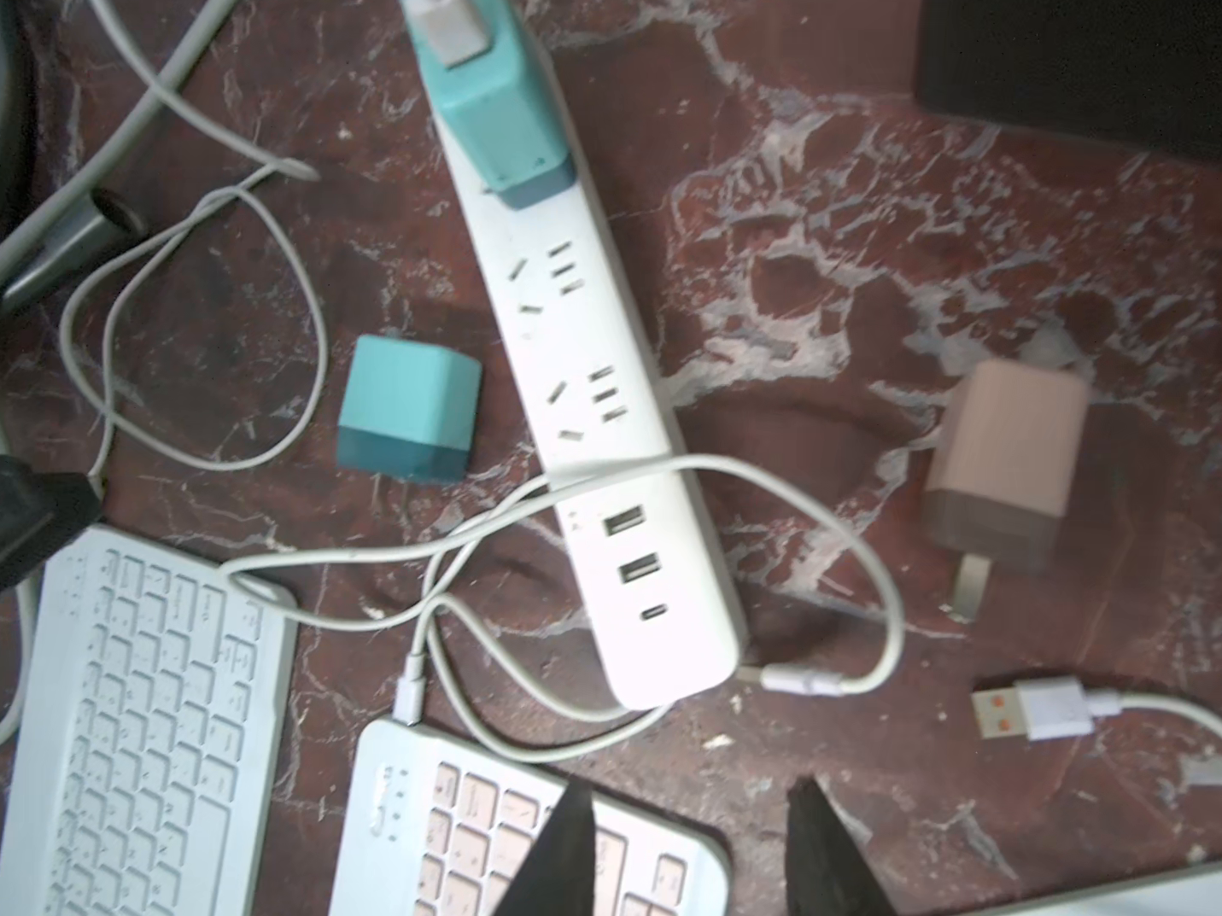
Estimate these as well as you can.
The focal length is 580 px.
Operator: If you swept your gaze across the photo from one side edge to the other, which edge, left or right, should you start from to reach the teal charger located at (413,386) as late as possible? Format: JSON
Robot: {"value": "right"}
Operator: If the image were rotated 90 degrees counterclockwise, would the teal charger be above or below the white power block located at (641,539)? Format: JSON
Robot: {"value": "below"}
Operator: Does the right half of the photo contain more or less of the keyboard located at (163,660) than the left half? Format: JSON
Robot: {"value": "less"}
